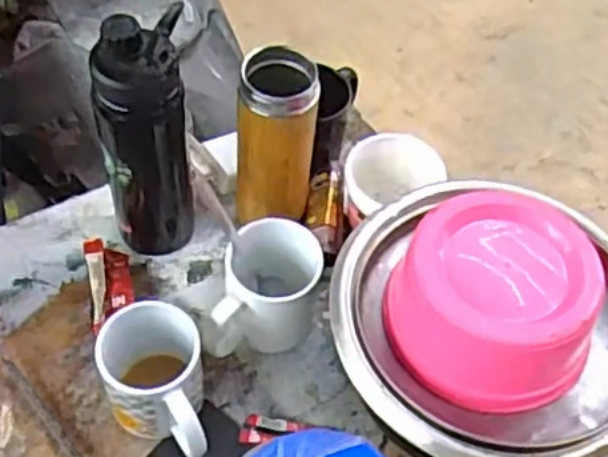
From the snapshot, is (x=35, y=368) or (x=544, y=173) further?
(x=544, y=173)

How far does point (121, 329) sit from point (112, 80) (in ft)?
0.63

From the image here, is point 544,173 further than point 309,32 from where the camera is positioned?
No

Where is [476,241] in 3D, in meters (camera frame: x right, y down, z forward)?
(0.128, 0.010, 0.592)

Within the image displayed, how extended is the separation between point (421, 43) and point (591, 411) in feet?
5.34

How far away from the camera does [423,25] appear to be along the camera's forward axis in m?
2.16

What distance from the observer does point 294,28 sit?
6.999 ft

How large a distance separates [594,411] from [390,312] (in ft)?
0.55

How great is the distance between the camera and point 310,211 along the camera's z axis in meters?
0.80

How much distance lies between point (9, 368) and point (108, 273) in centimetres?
11.8

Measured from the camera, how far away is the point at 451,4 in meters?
2.22

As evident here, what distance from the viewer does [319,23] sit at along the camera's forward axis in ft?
7.01

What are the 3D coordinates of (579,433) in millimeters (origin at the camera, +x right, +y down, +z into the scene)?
(200, 149, 581)

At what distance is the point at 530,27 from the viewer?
2.18 meters

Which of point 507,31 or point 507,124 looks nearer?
point 507,124

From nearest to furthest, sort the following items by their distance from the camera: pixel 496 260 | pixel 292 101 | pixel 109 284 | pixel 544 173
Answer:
pixel 496 260
pixel 292 101
pixel 109 284
pixel 544 173

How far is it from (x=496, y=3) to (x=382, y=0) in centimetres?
32.0

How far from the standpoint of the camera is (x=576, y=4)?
2.24 metres

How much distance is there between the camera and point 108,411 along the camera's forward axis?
2.251ft

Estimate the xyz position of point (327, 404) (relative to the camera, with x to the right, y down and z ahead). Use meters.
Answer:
(0.021, 0.155, 0.701)

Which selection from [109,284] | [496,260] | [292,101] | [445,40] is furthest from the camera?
[445,40]

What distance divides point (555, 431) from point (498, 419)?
42 mm

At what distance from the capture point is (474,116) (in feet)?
6.29
